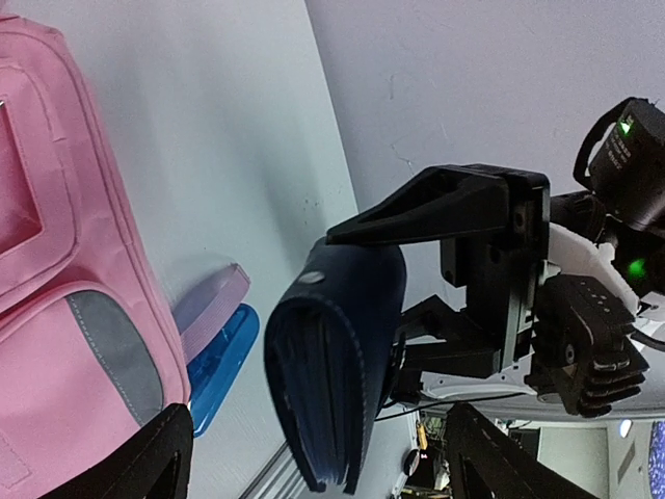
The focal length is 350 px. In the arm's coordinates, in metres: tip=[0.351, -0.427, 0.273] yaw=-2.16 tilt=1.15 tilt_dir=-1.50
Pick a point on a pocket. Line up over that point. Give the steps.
Pocket: at (40, 231)
Spot straight below the gripper: (324, 422)
Error right in the image ≈ -0.041 m
Error up in the image ≈ 0.064 m
Image right, in the arm's axes = (cos(yaw), sin(yaw)) = (cos(-2.16), sin(-2.16)) = (-0.556, -0.831)
Image up, in the arm's axes = (-sin(yaw), cos(yaw)) = (0.831, -0.556)
Move = error right × image right + error up × image up = -0.041 × (-0.556, -0.831) + 0.064 × (0.831, -0.556) = (0.076, -0.002) m
New position = tip + move = (0.351, -0.427) + (0.076, -0.002) = (0.427, -0.429) m
Length of the move = √(0.076² + (-0.002)²) = 0.076 m
Lined up before moving (within 0.02 m)? 0.076 ≥ 0.02, so no
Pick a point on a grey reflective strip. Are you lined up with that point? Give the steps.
Grey reflective strip: at (109, 332)
Spot straight below the gripper: (324, 422)
Error right in the image ≈ 0.005 m (measured parallel to the ground, though from here the point appears left of the landing spot)
Error up in the image ≈ 0.014 m
Image right, in the arm's axes = (cos(yaw), sin(yaw)) = (cos(-2.16), sin(-2.16)) = (-0.556, -0.831)
Image up, in the arm's axes = (-sin(yaw), cos(yaw)) = (0.831, -0.556)
Move = error right × image right + error up × image up = 0.005 × (-0.556, -0.831) + 0.014 × (0.831, -0.556) = (0.009, -0.012) m
New position = tip + move = (0.351, -0.427) + (0.009, -0.012) = (0.360, -0.439) m
Length of the move = √(0.009² + (-0.012)²) = 0.015 m
Lined up (within 0.02 m)? 0.015 < 0.02, so yes
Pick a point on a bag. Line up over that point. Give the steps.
Bag: at (94, 359)
Spot straight below the gripper: (324, 422)
Error right in the image ≈ -0.005 m
Error up in the image ≈ -0.002 m
Image right, in the arm's axes = (cos(yaw), sin(yaw)) = (cos(-2.16), sin(-2.16)) = (-0.556, -0.831)
Image up, in the arm's axes = (-sin(yaw), cos(yaw)) = (0.831, -0.556)
Move = error right × image right + error up × image up = -0.005 × (-0.556, -0.831) + (-0.002) × (0.831, -0.556) = (0.001, 0.005) m
New position = tip + move = (0.351, -0.427) + (0.001, 0.005) = (0.352, -0.422) m
Length of the move = √(0.001² + 0.005²) = 0.005 m
Lined up before moving (within 0.02 m)? 0.005 < 0.02, so yes
